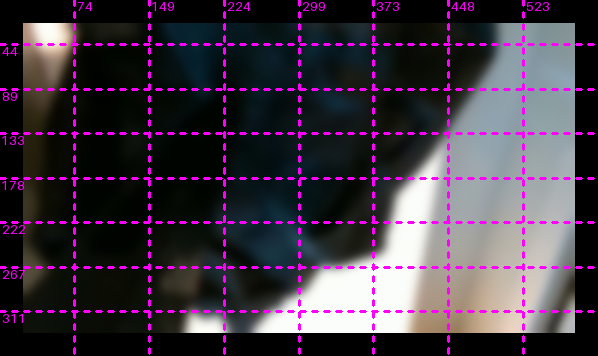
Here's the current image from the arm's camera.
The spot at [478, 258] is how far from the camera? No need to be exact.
approximately 301 mm

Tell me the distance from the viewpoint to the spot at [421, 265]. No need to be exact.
approximately 305 mm

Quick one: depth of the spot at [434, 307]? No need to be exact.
approximately 332 mm

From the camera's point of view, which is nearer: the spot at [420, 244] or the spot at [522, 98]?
the spot at [522, 98]

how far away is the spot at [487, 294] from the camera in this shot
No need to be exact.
approximately 292 mm

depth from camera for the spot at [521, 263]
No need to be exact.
approximately 244 mm

